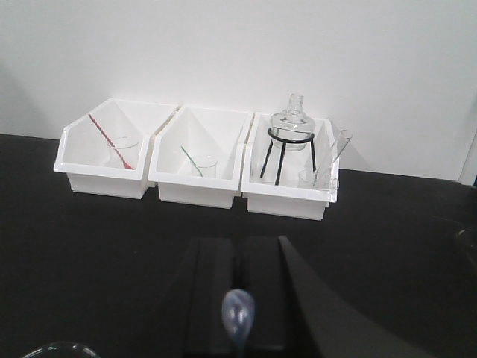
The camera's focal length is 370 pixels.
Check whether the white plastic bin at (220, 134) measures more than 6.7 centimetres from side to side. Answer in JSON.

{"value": true}

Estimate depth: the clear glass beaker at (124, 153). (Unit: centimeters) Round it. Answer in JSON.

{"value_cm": 70}

